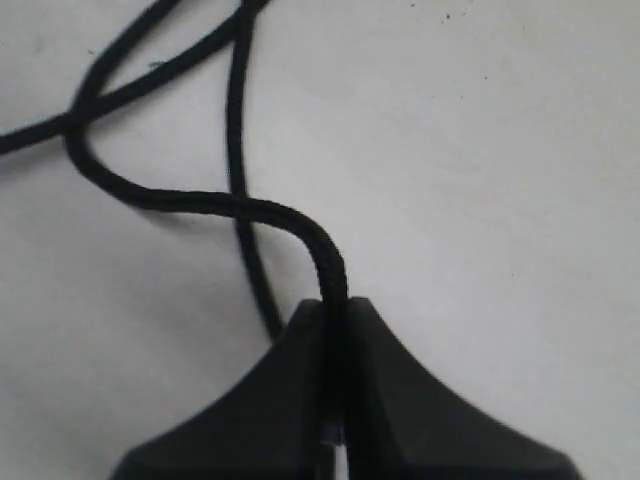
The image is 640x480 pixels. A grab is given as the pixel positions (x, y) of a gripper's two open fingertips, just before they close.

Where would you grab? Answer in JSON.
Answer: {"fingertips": [[174, 239], [181, 167]]}

